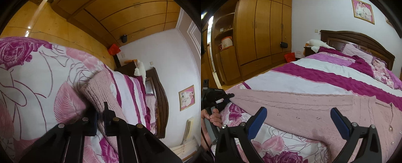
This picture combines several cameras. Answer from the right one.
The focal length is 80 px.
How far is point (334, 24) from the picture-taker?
121.8cm

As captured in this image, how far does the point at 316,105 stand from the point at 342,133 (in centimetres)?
15.1

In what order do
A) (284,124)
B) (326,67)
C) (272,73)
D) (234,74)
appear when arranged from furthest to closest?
(234,74) > (326,67) > (272,73) > (284,124)

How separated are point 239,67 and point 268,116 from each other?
1.49 metres

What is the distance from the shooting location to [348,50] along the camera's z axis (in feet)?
3.94

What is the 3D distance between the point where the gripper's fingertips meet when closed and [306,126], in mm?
67

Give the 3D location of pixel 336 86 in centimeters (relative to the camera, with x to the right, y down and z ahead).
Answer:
(17.5, 0.2, 31.8)

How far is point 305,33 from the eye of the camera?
1.75 m

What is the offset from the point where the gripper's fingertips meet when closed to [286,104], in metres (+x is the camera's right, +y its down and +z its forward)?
(-0.033, 0.018, 0.091)

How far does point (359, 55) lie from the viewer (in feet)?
3.49

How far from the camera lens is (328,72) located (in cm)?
45.2

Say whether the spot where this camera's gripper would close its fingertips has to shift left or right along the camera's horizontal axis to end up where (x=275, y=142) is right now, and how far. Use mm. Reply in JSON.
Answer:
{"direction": "left", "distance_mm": 46}

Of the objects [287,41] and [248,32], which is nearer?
[248,32]

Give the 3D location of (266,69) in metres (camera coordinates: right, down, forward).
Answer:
(-0.749, -0.389, 1.729)

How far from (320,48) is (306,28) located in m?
0.86

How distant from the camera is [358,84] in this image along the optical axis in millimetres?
324

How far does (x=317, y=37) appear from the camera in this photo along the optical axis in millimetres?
1644

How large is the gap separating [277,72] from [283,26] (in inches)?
75.11

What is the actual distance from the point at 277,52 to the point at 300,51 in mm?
699

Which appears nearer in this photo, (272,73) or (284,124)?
(284,124)

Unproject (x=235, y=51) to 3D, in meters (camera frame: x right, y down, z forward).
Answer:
(-1.142, -0.622, 0.964)

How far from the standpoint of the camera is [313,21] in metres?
1.45

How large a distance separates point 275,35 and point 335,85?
1.85 meters

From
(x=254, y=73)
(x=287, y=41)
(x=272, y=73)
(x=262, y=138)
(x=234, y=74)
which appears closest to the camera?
(x=262, y=138)

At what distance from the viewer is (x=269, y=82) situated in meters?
0.33

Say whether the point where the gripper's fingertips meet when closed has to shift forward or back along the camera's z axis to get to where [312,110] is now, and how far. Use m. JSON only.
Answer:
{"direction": "forward", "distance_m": 0.070}

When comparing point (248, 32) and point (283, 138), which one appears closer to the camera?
point (283, 138)
